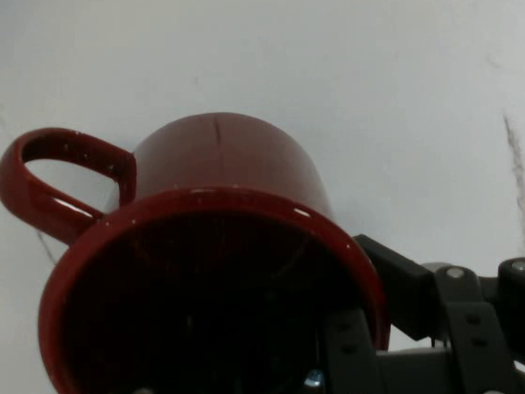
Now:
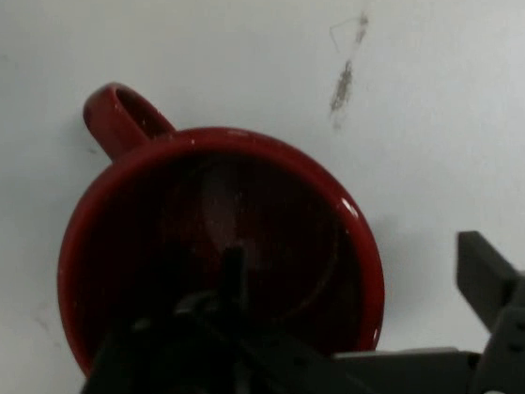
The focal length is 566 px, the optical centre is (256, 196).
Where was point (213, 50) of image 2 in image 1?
out of view
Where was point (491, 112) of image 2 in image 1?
out of view
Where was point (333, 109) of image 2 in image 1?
out of view
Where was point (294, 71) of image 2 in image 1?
out of view
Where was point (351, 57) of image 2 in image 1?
out of view
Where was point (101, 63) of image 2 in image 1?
out of view
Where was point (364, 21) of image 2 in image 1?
out of view
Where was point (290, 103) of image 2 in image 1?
out of view
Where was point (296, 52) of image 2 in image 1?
out of view
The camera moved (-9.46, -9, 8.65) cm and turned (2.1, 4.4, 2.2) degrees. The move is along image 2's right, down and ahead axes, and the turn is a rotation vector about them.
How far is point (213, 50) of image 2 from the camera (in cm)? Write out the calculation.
Same point in image 1: out of view, so can't triangulate
Estimated depth ≈ 25.3 cm
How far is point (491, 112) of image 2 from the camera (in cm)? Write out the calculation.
Same point in image 1: out of view, so can't triangulate
Estimated depth ≈ 24.8 cm
